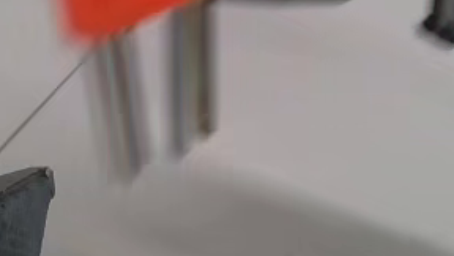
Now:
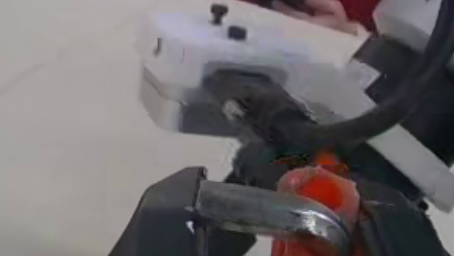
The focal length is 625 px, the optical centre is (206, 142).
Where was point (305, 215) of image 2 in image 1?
moved
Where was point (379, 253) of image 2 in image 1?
on the gripper
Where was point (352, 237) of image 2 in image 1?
on the gripper
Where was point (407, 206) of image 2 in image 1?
on the gripper
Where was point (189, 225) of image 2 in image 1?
on the gripper
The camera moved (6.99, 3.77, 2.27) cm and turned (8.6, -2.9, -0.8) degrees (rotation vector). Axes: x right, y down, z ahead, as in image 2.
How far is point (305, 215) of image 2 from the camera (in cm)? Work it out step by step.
Match in image 1: it moved, so can't triangulate
Depth ≈ 7.7 cm
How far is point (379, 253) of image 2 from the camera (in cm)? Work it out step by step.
Match in image 1: it moves with the camera, so can't triangulate
Depth ≈ 7.3 cm
